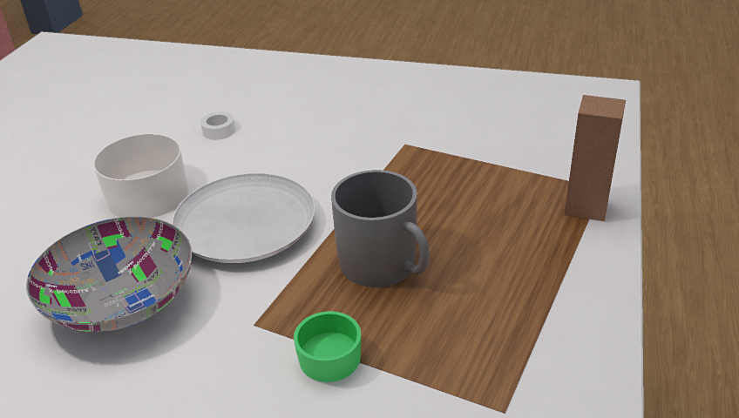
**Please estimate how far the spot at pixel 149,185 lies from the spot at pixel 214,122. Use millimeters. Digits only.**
227

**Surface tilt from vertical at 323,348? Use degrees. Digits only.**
90

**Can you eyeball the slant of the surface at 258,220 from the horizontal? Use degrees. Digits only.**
0

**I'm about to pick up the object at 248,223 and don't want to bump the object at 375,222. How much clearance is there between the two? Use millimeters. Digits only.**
47

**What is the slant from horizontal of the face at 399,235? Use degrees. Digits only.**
89

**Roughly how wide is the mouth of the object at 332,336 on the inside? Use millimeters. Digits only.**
58

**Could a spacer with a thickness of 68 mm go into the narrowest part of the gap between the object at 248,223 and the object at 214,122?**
yep

